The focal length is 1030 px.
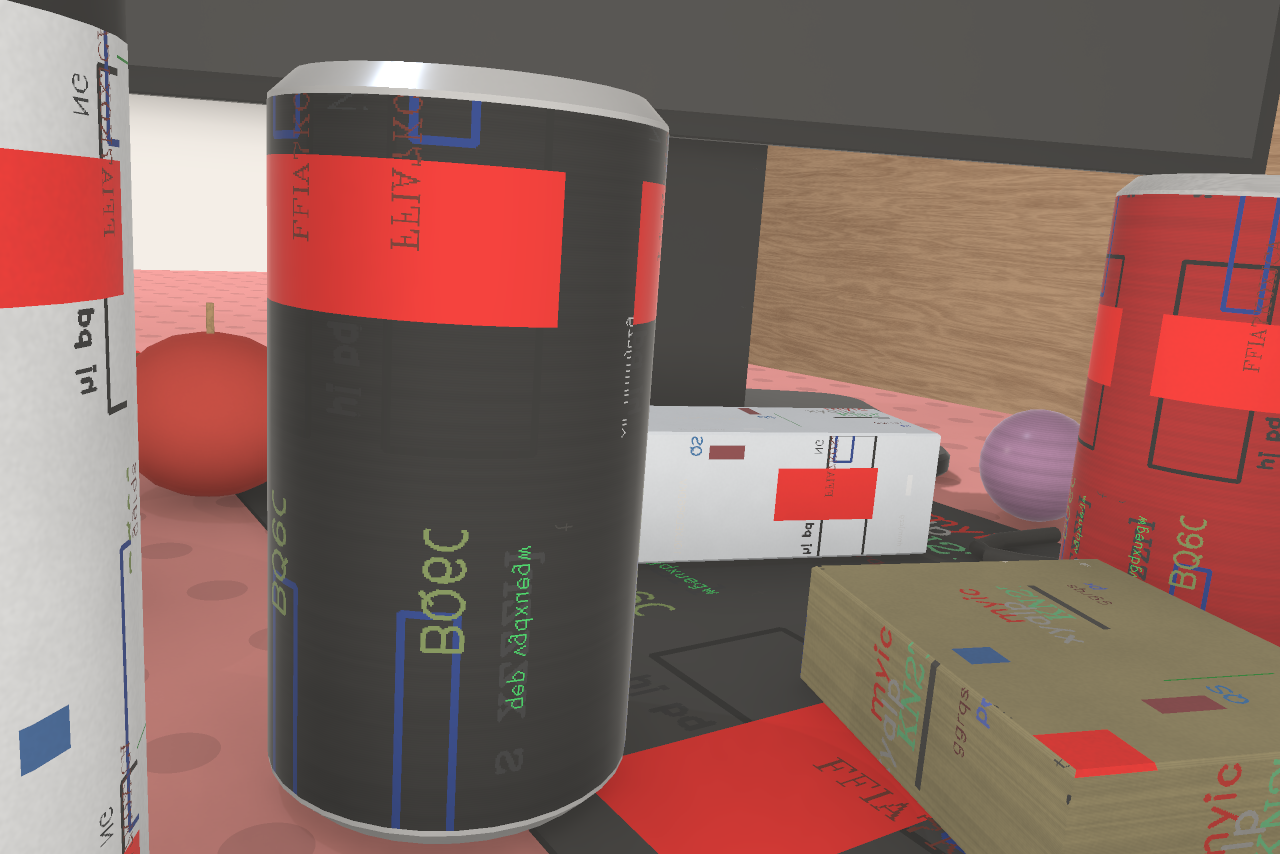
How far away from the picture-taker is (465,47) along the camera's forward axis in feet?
1.545

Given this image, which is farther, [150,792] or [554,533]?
[150,792]

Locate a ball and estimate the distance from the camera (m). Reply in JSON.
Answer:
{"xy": [1030, 464], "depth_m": 0.374}

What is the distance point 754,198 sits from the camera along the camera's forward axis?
508 millimetres

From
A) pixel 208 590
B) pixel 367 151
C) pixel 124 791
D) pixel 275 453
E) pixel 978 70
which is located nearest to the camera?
pixel 124 791

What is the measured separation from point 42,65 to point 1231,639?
0.722ft

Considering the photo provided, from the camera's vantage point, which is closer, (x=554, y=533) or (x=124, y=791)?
(x=124, y=791)

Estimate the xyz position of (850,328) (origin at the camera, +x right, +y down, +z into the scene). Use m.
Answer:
(0.885, -0.414, 4.325)

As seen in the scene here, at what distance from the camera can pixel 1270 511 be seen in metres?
0.235

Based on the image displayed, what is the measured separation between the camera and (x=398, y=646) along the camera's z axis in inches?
6.21

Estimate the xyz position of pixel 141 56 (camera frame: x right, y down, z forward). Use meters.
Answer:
(-0.222, -0.165, 0.458)

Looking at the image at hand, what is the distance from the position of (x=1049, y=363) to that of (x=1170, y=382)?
3.376 m

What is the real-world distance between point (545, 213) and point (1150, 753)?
4.81 inches

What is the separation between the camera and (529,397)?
153mm

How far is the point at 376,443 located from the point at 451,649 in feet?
0.111

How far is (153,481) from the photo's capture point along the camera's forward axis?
338mm

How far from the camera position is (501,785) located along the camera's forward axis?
0.165 metres

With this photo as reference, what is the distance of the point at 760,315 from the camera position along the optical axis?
495.0 centimetres
